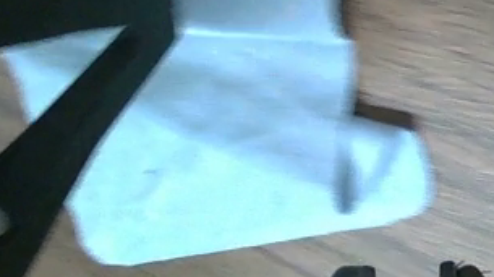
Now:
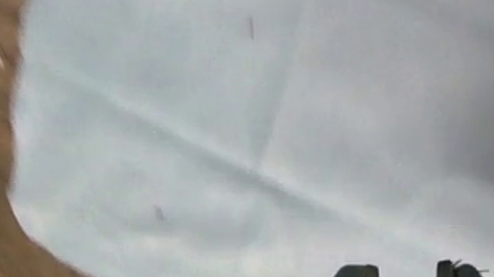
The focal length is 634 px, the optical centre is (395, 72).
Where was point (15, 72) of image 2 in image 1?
hidden
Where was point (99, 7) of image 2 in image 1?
hidden
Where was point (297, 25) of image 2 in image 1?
[272, 48]
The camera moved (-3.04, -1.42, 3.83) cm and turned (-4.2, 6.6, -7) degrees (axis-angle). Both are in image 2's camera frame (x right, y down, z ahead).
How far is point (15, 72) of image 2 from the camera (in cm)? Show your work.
Same point in image 1: hidden, so can't triangulate
Estimated depth ≈ 15.0 cm
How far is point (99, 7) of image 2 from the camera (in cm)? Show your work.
Same point in image 1: hidden, so can't triangulate
Estimated depth ≈ 13.7 cm
